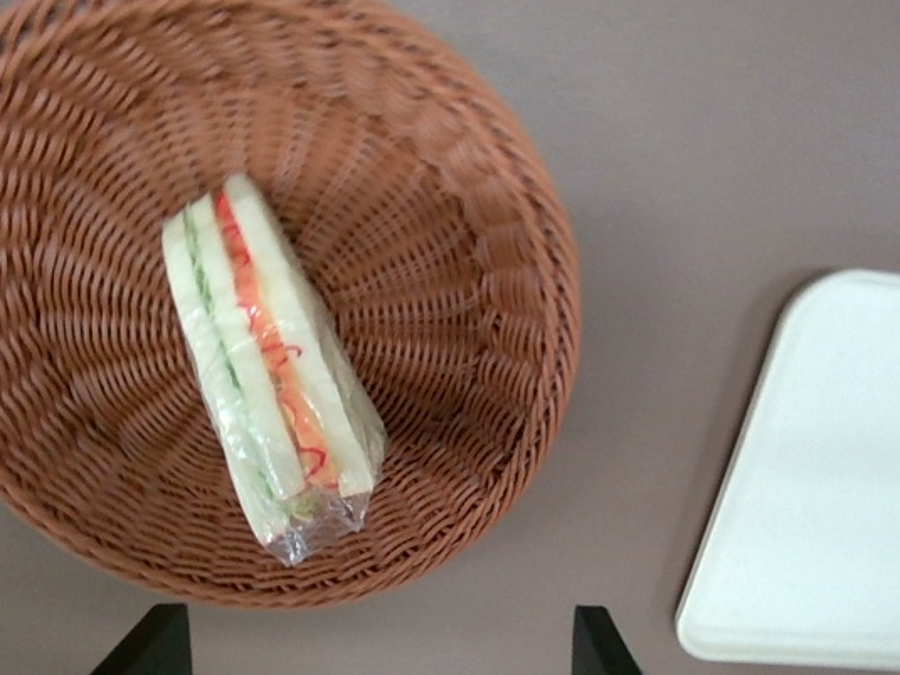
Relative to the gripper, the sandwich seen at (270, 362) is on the left.
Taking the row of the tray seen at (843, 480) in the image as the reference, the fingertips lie below it.
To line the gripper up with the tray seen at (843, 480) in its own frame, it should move 0.263 m right and 0.032 m down.
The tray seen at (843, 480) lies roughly 0.351 m from the fingertips.
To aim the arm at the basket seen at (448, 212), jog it 0.019 m right and 0.118 m up.
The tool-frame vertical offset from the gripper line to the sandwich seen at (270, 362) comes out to 0.054 m up.
